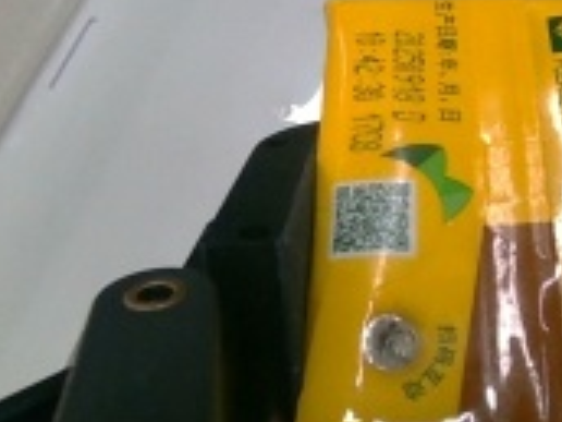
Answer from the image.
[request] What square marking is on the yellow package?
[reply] a QR code
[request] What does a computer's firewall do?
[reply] It monitors network traffic and blocks connections that aren't allowed.
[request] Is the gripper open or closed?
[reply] can't tell for sure from this view
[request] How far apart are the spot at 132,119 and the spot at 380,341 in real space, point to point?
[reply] The distance is about 21.7cm.
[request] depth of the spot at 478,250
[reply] Approximately 8.6cm.
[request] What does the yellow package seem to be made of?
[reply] It seems to be made of shiny plastic film.
